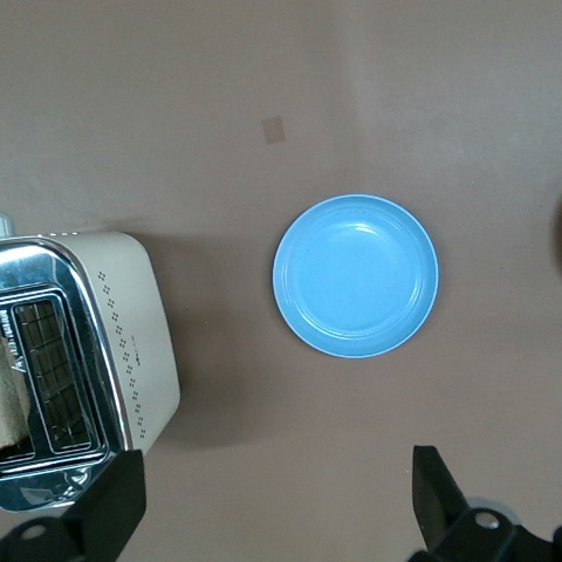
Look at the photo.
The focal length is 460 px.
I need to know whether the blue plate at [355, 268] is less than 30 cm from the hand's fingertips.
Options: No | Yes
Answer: No
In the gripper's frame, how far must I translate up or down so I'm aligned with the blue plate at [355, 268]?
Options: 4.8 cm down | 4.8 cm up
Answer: 4.8 cm up
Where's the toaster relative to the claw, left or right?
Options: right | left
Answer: left
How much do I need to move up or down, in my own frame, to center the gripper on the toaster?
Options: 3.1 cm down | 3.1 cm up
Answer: 3.1 cm up
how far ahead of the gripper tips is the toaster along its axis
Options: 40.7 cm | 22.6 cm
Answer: 22.6 cm
